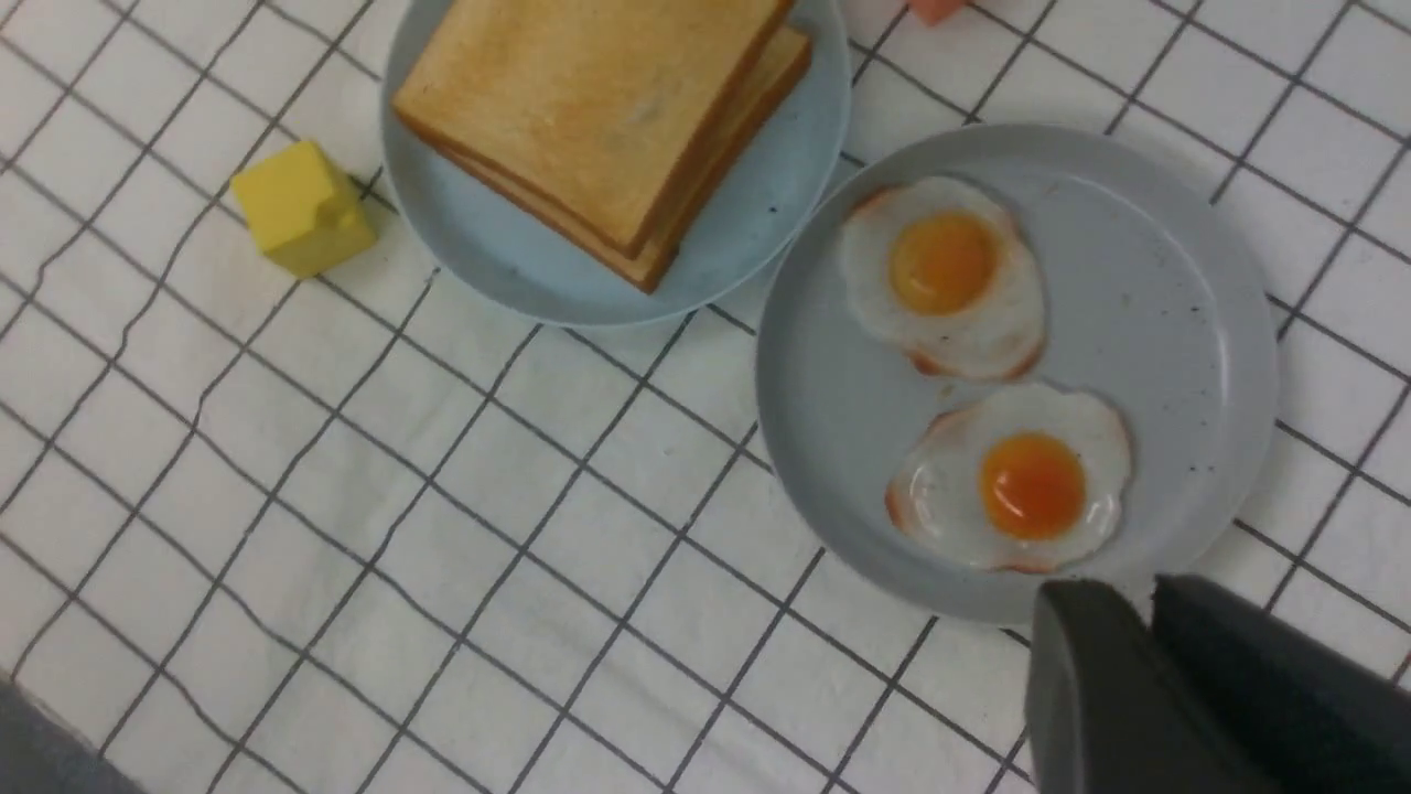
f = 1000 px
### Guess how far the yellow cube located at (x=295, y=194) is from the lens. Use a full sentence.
The z-distance from the camera to the yellow cube located at (x=295, y=194) is 38.3 centimetres.

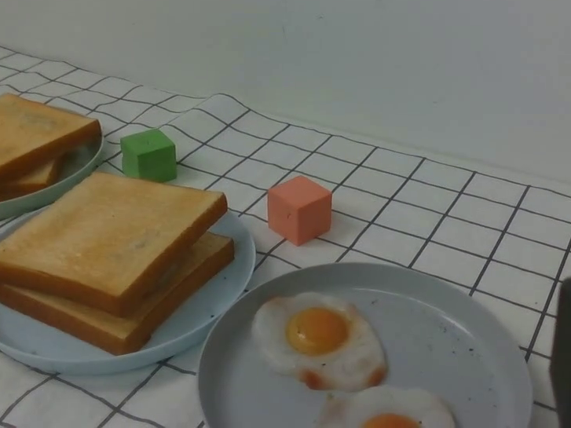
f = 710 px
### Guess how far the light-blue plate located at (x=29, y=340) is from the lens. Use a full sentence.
The z-distance from the camera to the light-blue plate located at (x=29, y=340) is 44.2 centimetres.

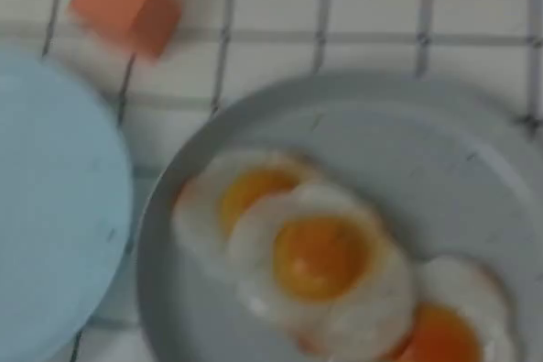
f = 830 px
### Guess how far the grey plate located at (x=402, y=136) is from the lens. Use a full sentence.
The z-distance from the camera to the grey plate located at (x=402, y=136) is 37.0 centimetres.

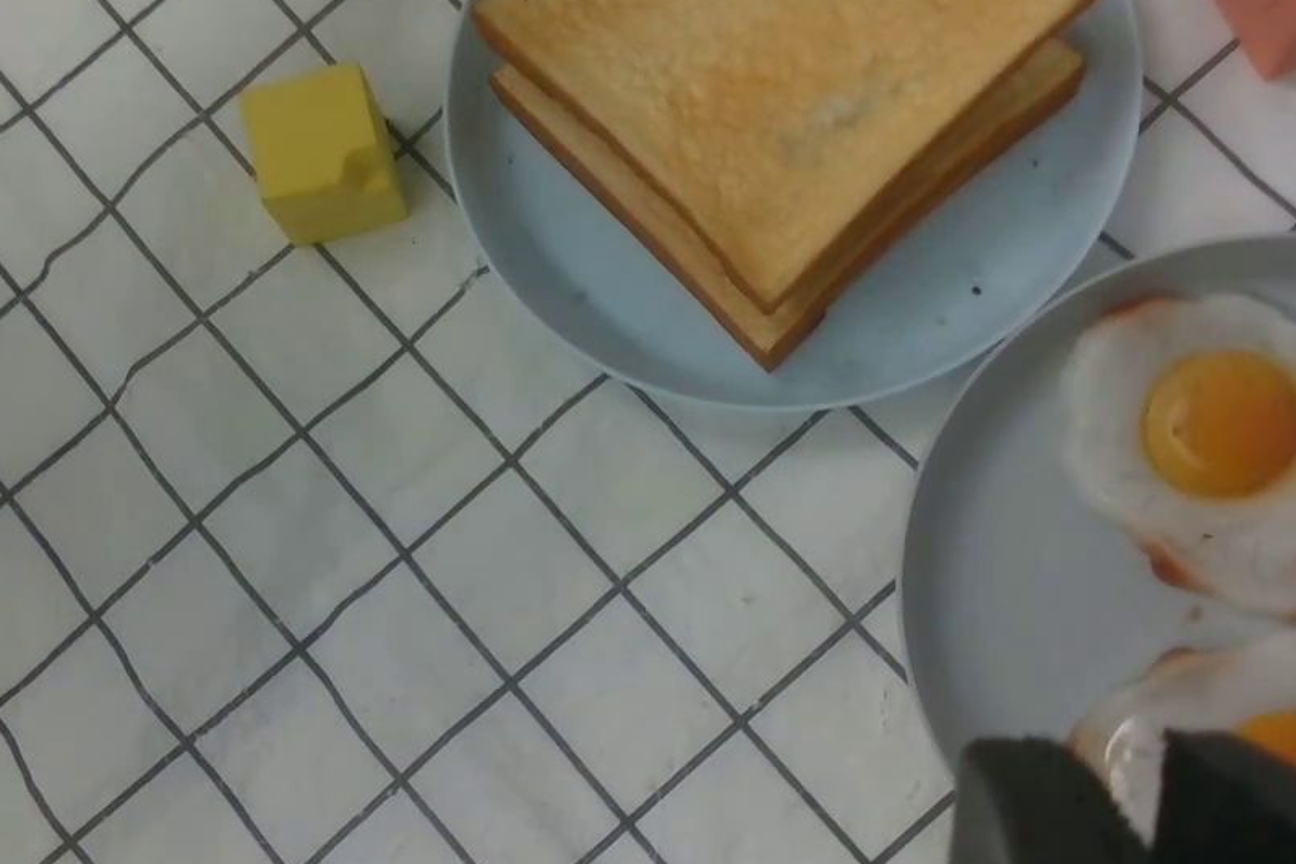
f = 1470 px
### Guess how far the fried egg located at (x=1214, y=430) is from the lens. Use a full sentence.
The z-distance from the camera to the fried egg located at (x=1214, y=430) is 37.2 centimetres.

